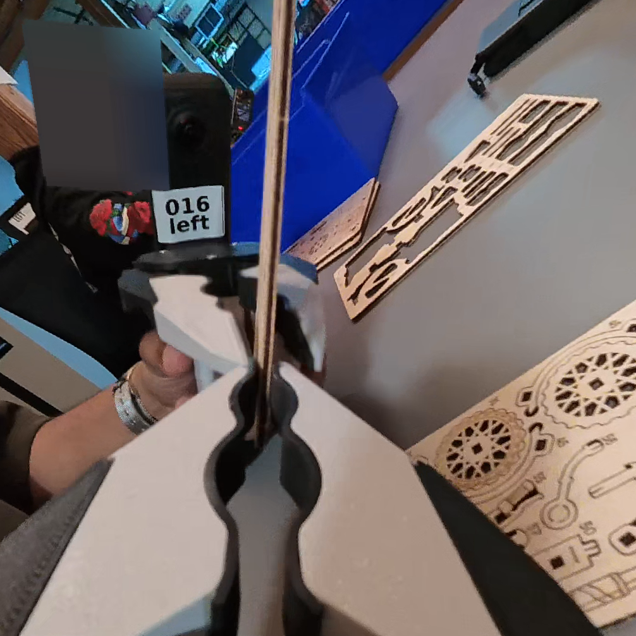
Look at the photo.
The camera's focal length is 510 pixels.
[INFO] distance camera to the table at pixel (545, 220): 25.9 centimetres.
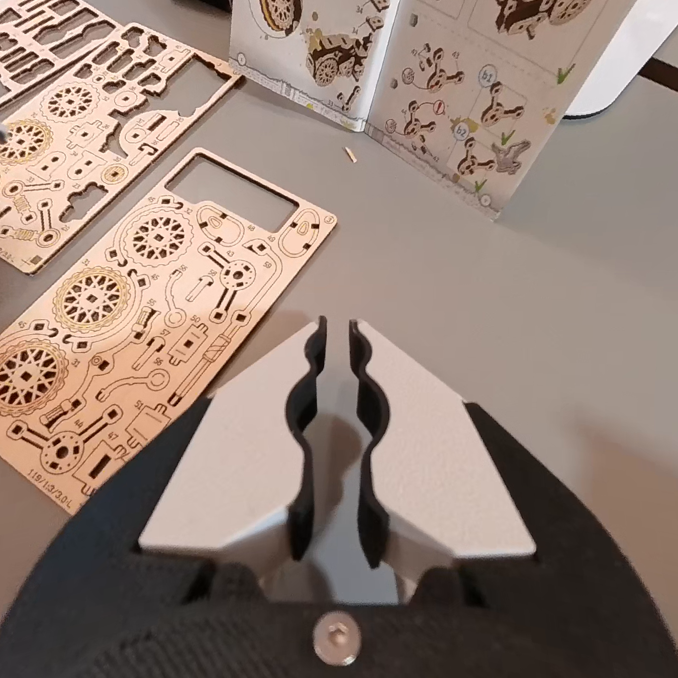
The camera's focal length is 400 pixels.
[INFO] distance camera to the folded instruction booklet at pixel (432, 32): 18.2 centimetres.
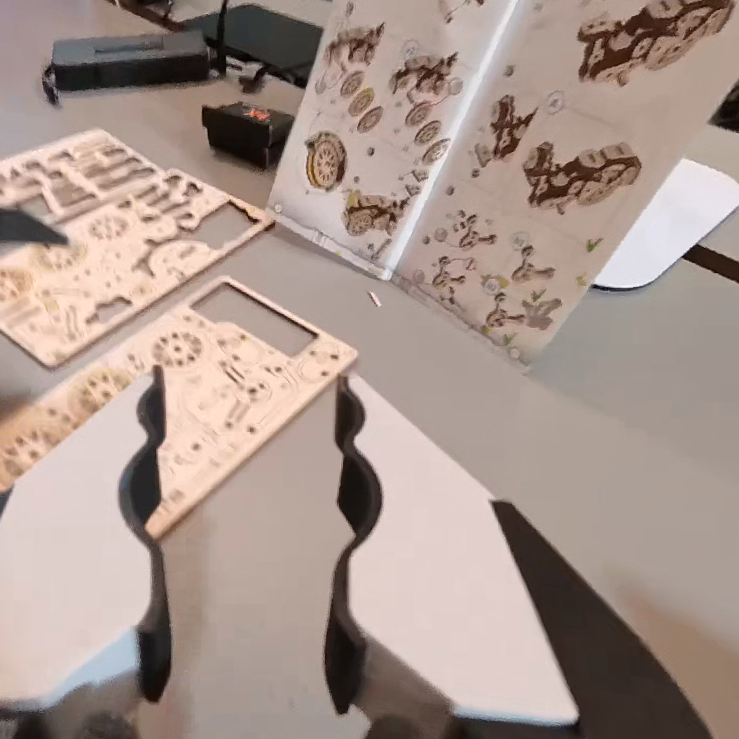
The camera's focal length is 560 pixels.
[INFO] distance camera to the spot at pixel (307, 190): 31.9 centimetres.
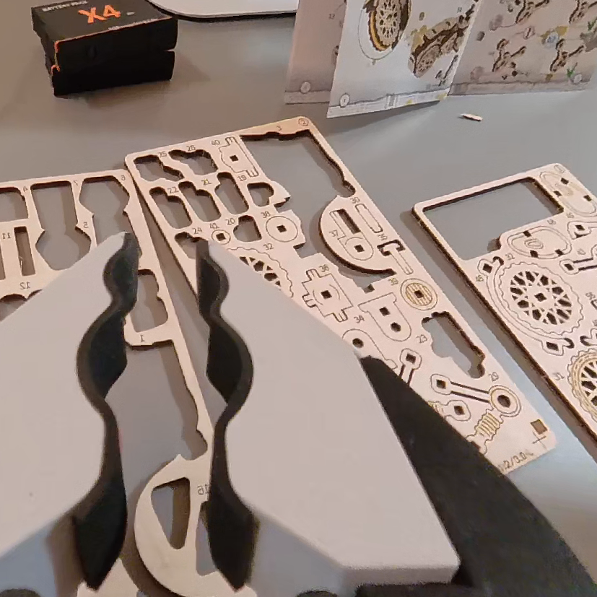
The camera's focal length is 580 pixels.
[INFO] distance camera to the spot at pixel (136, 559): 15.2 centimetres.
